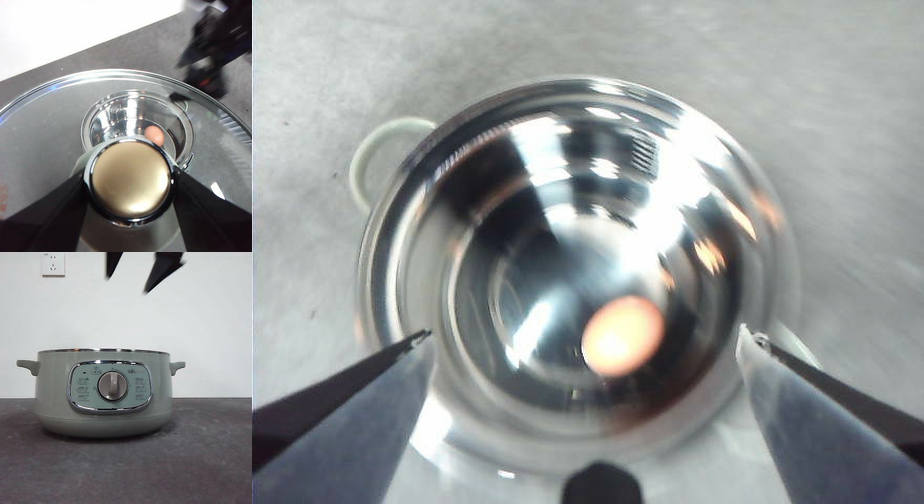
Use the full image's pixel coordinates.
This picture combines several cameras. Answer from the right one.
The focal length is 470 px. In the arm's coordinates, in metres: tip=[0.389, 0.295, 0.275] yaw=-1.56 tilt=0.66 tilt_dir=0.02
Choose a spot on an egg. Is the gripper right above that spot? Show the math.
Egg: at (620, 334)
Where the gripper would land: (595, 372)
Gap right in the picture: about 0.017 m
Gap up in the picture: about 0.027 m
Picture right, in the arm's axes = (cos(yaw), sin(yaw)) = (cos(-1.56), sin(-1.56)) = (0.011, -1.000)
Picture up, in the arm's axes = (-sin(yaw), cos(yaw)) = (1.000, 0.011)
Move = gap right * picture right + gap up * picture up = 0.017 * (0.011, -1.000) + 0.027 * (1.000, 0.011) = (0.027, -0.017) m
Target = tip + move = (0.389, 0.295) + (0.027, -0.017) = (0.416, 0.278) m
Distance to move = sqrt(0.027^2 + (-0.017)^2) = 0.032 m
Lined up (within 0.02 m)? 0.032 >= 0.02, so no
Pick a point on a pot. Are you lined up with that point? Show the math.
Pot: at (388, 242)
Where the gripper would land: (595, 372)
Gap right in the picture: about -0.118 m
Gap up in the picture: about 0.067 m
Picture right, in the arm's axes = (cos(yaw), sin(yaw)) = (cos(-1.56), sin(-1.56)) = (0.011, -1.000)
Picture up, in the arm's axes = (-sin(yaw), cos(yaw)) = (1.000, 0.011)
Move = gap right * picture right + gap up * picture up = -0.118 * (0.011, -1.000) + 0.067 * (1.000, 0.011) = (0.066, 0.119) m
Target = tip + move = (0.389, 0.295) + (0.066, 0.119) = (0.455, 0.414) m
Distance to move = sqrt(0.066^2 + 0.119^2) = 0.136 m
Lined up (within 0.02 m)? 0.136 >= 0.02, so no
